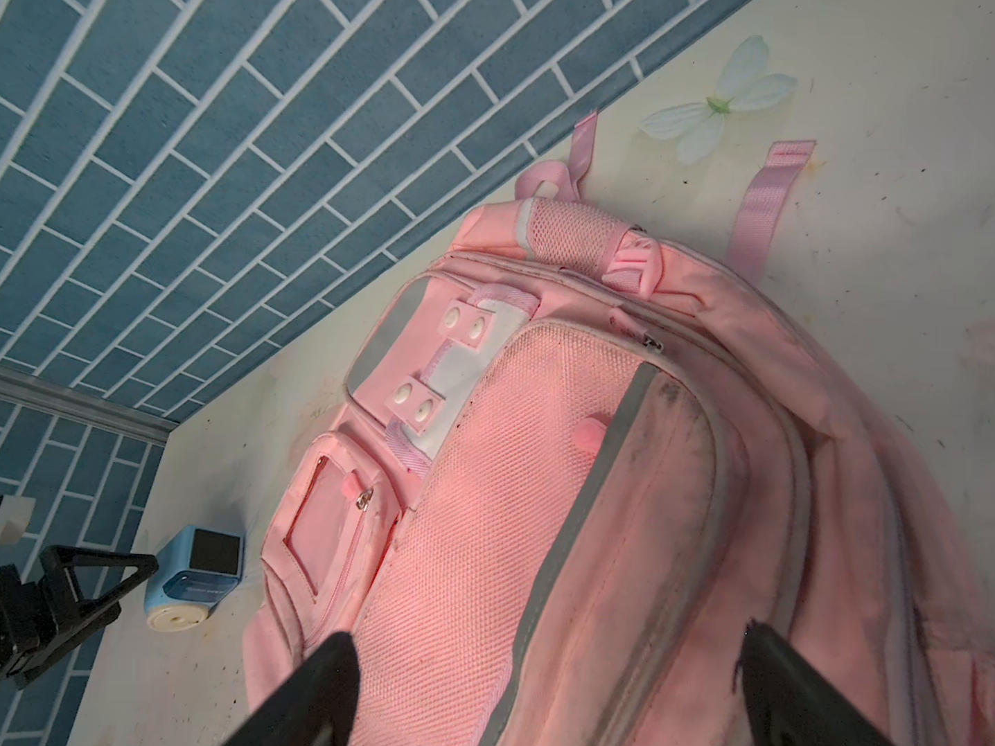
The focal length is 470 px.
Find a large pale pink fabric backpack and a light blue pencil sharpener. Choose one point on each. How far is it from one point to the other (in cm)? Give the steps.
Large pale pink fabric backpack: pixel (602, 470), depth: about 19.0 cm
Light blue pencil sharpener: pixel (200, 562), depth: about 45.2 cm
Difference across the image: about 37.7 cm
Depth difference = 45.2 - 19.0 = 26.2 cm
Straight-line distance = sqrt(difference across the image^2 + depth difference^2) = sqrt(37.7^2 + 26.2^2) = 45.9 cm
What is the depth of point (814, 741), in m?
0.07
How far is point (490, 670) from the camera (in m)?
0.20
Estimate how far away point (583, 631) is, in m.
0.18
